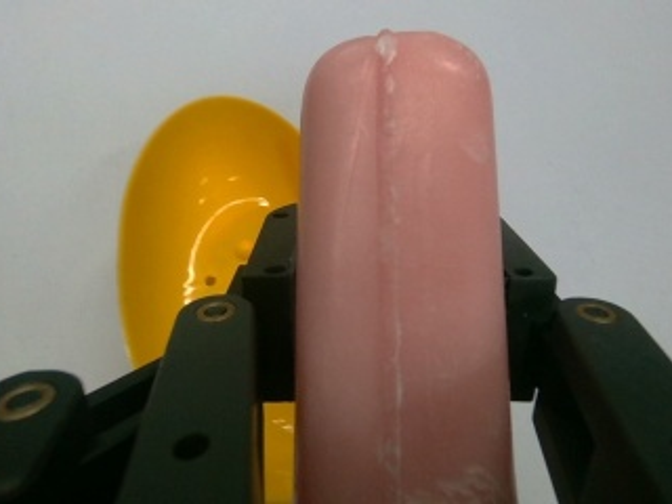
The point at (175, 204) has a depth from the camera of 15.8 cm.
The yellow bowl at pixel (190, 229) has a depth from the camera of 16.4 cm.
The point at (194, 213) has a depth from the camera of 16.4 cm.
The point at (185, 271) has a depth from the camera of 16.1 cm.
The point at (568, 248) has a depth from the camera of 20.2 cm.
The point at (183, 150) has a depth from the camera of 15.8 cm.
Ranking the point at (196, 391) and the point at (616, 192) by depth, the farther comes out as the point at (616, 192).
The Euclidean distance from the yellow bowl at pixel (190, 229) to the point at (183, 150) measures 2.8 cm.
